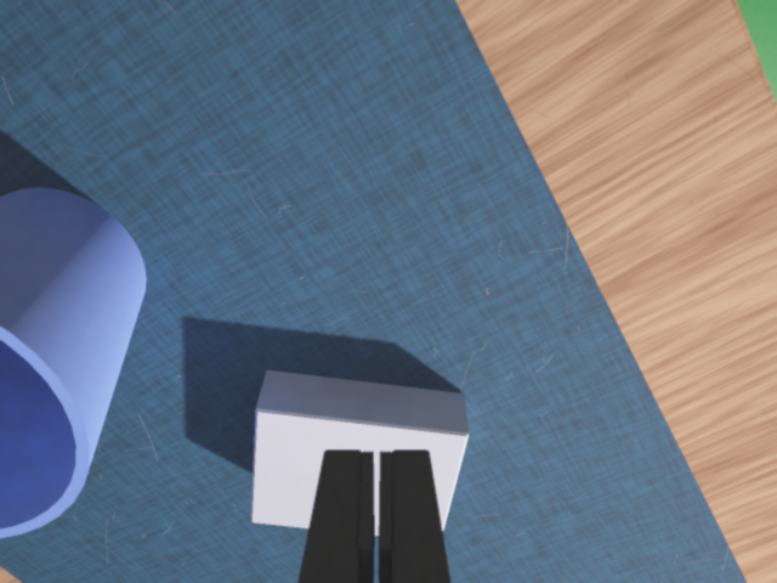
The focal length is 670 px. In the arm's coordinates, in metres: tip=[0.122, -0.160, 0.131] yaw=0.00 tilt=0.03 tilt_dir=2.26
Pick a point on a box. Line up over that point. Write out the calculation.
Box: pixel (345, 422)
Going straight down, the gripper lands at: (387, 254)
Offset right in the picture ~ -0.013 m
Offset up in the picture ~ -0.050 m
Picture right, in the arm's axes = (cos(yaw), sin(yaw)) = (cos(0.00), sin(0.00)) = (1.000, 0.000)
Picture up, in the arm's axes = (-sin(yaw), cos(yaw)) = (0.000, 1.000)
Move = offset right * picture right + offset up * picture up = -0.013 * (1.000, 0.000) + (-0.050) * (0.000, 1.000) = (-0.013, -0.050) m
New position = tip + move = (0.122, -0.160) + (-0.013, -0.050) = (0.109, -0.210) m
Length of the move = sqrt((-0.013)**2 + (-0.050)**2) = 0.052 m
Already lined up (within 0.02 m)? 0.052 >= 0.02, so no
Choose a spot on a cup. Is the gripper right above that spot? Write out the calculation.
Cup: pixel (66, 337)
Going straight down, the gripper lands at: (387, 254)
Offset right in the picture ~ -0.073 m
Offset up in the picture ~ 0.011 m, after correcting for the viewing angle (in raw pixels, the point is below the landing spot)
Picture right, in the arm's axes = (cos(yaw), sin(yaw)) = (cos(0.00), sin(0.00)) = (1.000, 0.000)
Picture up, in the arm's axes = (-sin(yaw), cos(yaw)) = (0.000, 1.000)
Move = offset right * picture right + offset up * picture up = -0.073 * (1.000, 0.000) + 0.011 * (0.000, 1.000) = (-0.073, 0.011) m
New position = tip + move = (0.122, -0.160) + (-0.073, 0.011) = (0.049, -0.149) m
Length of the move = sqrt((-0.073)**2 + 0.011**2) = 0.074 m
Lined up (within 0.02 m)? 0.074 >= 0.02, so no
